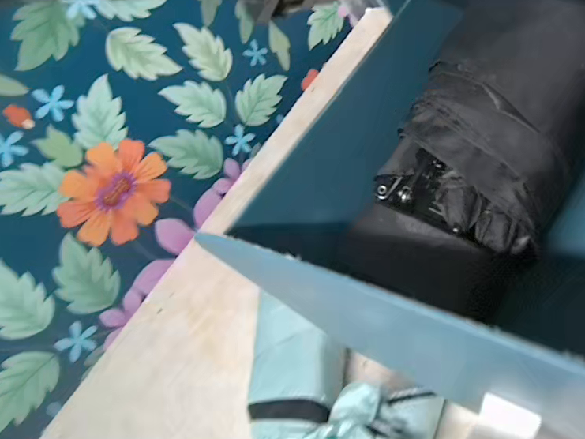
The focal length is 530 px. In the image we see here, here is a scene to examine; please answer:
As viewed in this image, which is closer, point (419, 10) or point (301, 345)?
point (419, 10)

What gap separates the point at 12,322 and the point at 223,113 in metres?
0.275

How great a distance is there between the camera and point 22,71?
588 mm

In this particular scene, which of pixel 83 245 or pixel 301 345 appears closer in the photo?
pixel 301 345

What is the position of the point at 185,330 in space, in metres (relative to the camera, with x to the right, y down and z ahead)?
(-0.084, 0.093, 0.548)

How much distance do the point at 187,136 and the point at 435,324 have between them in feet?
1.961

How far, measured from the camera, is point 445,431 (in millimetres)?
311

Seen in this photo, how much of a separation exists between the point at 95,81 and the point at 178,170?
0.114 metres

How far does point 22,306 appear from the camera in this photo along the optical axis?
0.614 meters

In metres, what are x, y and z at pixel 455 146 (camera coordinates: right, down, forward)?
(0.047, -0.020, 0.150)

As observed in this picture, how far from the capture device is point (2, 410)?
61.5 cm

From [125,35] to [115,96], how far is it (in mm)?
59

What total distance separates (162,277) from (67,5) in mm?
270

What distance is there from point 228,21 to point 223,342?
0.362 meters

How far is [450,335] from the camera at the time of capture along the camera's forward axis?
0.101m

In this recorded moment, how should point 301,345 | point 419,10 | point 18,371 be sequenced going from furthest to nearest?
point 18,371
point 301,345
point 419,10

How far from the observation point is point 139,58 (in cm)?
63.7

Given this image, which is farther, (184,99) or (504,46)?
(184,99)

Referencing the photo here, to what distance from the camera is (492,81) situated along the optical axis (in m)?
0.150

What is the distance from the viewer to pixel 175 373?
0.517 meters

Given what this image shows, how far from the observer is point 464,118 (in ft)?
0.495

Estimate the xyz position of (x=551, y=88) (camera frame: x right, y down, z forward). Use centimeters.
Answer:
(7.6, -3.7, 14.4)

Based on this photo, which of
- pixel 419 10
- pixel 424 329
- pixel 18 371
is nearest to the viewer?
pixel 424 329
